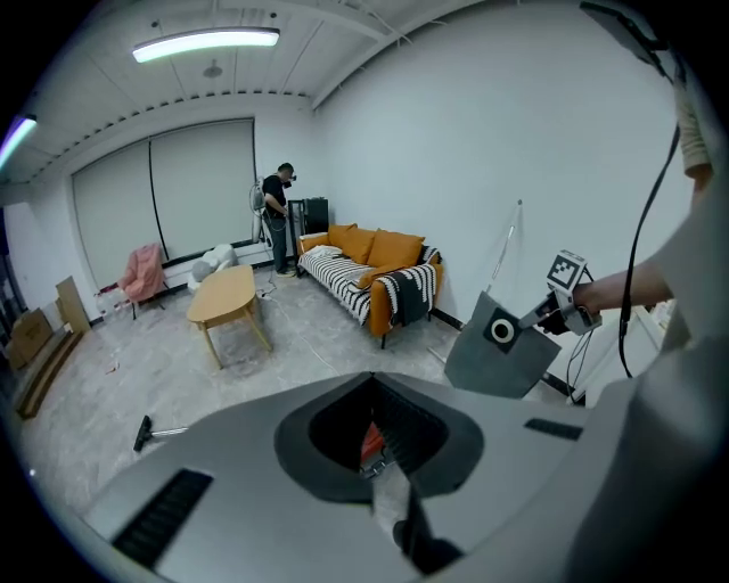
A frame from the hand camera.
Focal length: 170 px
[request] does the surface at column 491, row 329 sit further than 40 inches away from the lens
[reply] No
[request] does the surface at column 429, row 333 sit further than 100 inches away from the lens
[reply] No
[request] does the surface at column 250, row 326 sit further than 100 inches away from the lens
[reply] No
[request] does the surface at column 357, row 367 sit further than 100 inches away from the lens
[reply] No
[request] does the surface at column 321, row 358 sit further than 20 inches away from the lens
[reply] Yes
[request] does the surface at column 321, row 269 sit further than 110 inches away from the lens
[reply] No
